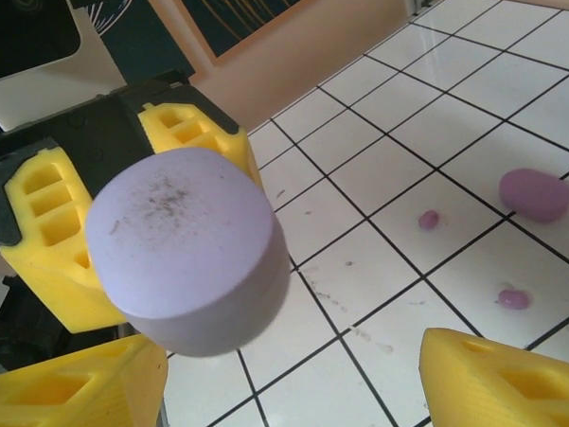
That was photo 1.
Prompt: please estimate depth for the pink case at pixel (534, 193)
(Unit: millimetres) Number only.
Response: 341

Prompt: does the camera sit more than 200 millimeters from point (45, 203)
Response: No.

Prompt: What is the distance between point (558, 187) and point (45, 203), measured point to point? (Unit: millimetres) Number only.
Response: 390

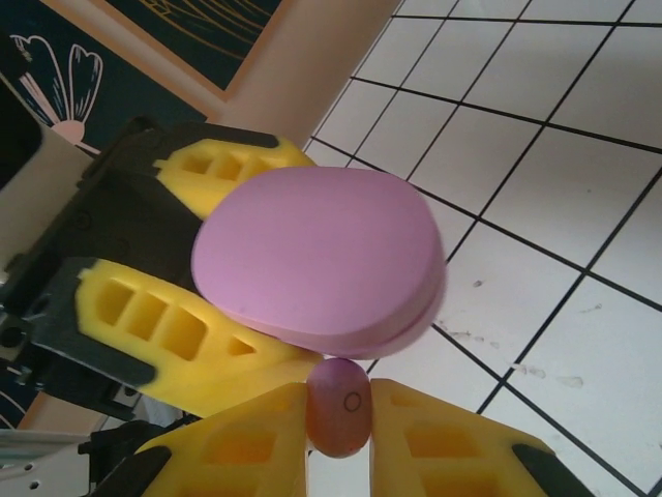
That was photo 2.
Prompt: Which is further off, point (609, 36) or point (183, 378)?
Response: point (609, 36)

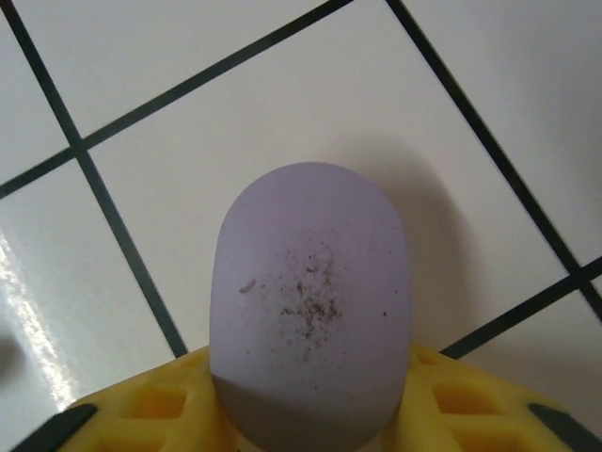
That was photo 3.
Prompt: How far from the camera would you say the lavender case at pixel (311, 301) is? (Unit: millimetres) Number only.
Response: 66

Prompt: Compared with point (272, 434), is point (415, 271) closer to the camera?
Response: No.

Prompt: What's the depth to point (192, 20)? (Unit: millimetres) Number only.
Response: 109

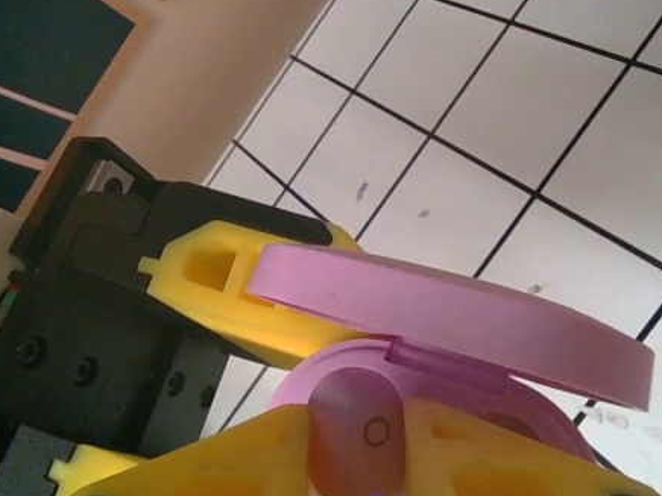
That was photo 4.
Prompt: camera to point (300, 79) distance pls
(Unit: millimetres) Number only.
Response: 558

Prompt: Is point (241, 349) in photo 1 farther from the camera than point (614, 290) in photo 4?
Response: Yes.

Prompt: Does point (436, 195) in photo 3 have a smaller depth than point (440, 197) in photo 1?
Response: Yes.

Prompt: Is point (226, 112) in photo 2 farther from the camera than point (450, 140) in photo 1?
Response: Yes.

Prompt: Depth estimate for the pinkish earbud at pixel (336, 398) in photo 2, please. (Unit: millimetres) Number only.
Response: 85

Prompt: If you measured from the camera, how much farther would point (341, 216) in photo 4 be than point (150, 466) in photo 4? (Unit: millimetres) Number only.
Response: 397

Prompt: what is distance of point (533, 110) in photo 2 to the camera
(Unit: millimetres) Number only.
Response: 369

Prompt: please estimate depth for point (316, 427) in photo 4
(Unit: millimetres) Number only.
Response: 92

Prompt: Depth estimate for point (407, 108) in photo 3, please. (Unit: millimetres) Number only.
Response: 103

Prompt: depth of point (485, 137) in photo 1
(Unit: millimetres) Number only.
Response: 434

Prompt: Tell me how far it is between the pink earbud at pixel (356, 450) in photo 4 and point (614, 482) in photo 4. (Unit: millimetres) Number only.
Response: 36

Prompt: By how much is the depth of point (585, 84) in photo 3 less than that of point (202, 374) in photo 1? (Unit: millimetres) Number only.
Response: 302

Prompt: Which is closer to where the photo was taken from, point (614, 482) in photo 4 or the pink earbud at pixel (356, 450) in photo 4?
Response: point (614, 482) in photo 4

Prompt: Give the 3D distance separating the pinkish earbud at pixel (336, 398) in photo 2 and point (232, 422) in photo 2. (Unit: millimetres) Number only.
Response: 23

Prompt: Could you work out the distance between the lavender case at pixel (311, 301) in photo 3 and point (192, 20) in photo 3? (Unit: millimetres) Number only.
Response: 93

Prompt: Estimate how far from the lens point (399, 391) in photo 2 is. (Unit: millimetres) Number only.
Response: 83

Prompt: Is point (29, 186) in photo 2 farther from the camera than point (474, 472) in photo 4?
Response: Yes.

